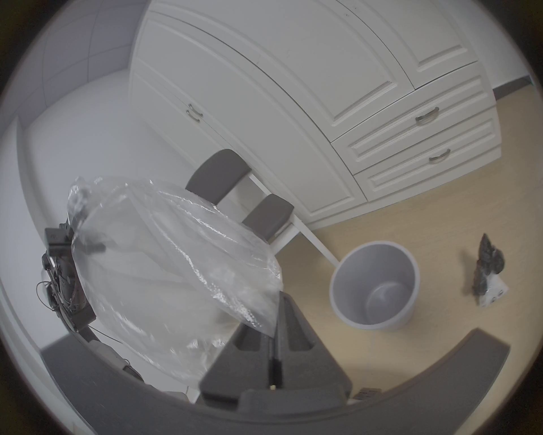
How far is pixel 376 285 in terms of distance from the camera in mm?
429

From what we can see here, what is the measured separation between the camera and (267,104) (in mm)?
517

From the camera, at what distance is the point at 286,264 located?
0.97 m

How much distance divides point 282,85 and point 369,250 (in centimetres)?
65.1

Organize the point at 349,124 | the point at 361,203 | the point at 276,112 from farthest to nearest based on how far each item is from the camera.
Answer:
the point at 361,203
the point at 276,112
the point at 349,124

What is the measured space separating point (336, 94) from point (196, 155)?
87.6cm

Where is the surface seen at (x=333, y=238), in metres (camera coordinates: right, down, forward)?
(0.364, 0.117, 0.818)

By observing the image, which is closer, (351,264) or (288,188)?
(351,264)

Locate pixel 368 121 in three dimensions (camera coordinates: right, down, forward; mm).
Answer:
(358, -358, 423)

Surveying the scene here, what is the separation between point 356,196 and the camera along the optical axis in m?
0.68

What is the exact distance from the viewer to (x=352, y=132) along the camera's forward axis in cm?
47.7

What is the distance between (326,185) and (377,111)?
406 mm

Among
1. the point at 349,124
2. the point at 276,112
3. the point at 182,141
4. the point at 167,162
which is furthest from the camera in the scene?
the point at 167,162

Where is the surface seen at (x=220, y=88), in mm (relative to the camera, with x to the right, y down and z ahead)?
(-235, -589, 511)

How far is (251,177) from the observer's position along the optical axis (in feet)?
2.47

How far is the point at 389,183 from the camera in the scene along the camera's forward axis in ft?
1.83

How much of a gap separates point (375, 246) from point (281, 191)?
602 mm

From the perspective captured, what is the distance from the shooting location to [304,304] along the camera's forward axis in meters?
0.64

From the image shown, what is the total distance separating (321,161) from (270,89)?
37.6 cm

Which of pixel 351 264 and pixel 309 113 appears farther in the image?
pixel 309 113

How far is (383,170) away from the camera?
1.729 ft

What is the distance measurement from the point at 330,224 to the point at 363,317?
604mm

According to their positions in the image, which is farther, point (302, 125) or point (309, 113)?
point (302, 125)
